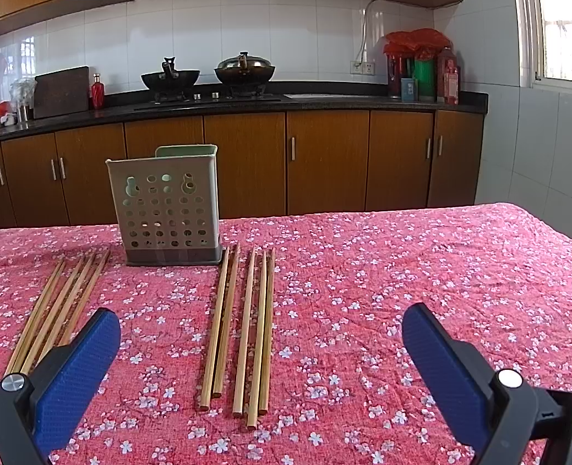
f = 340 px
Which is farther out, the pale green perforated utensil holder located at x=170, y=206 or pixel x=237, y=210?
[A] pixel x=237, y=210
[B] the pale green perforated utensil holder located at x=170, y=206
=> [A]
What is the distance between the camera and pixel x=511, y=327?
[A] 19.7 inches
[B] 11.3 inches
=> [B]
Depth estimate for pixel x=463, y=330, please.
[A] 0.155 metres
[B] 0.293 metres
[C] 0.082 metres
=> [B]
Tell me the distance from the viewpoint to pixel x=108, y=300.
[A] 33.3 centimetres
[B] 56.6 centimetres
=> [A]
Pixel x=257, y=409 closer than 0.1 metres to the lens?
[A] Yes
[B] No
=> [B]
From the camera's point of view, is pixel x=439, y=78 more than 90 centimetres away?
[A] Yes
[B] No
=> [A]
